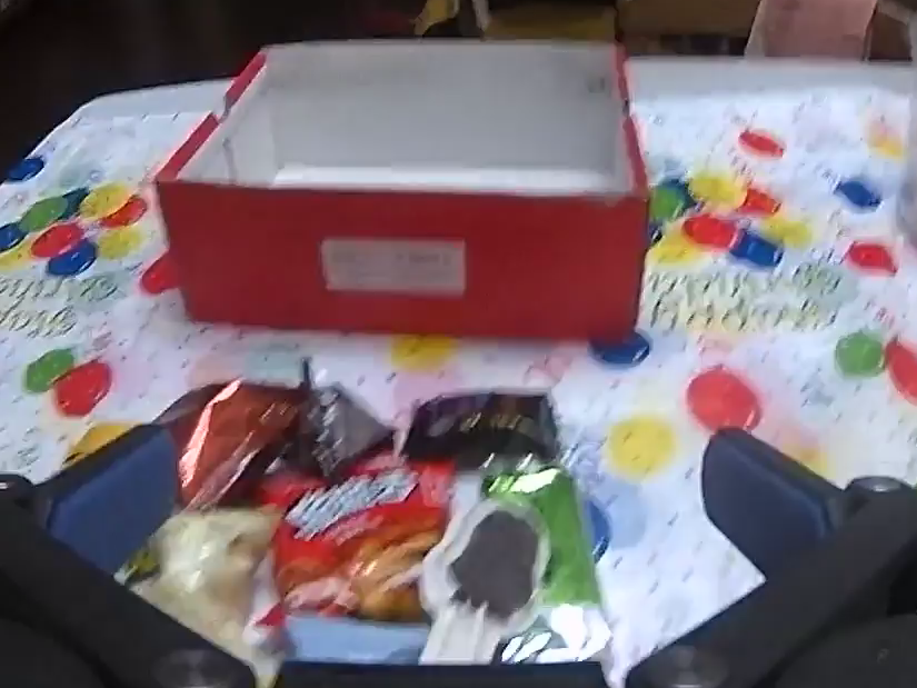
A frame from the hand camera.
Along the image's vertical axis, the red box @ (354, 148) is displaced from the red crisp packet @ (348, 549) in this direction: up.
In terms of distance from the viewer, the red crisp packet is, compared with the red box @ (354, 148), closer.
